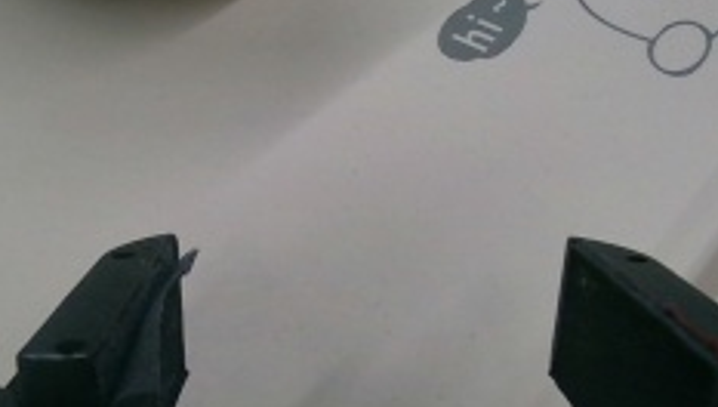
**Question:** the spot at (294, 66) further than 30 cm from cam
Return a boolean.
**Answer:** False

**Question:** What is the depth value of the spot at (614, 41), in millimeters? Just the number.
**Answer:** 185

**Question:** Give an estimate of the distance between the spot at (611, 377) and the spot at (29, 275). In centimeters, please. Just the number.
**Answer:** 11.7

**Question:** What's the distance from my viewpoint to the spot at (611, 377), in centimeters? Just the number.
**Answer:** 8.8

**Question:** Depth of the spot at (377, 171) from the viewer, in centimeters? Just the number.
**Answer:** 16.0

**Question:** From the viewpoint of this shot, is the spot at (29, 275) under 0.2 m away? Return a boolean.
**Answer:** True

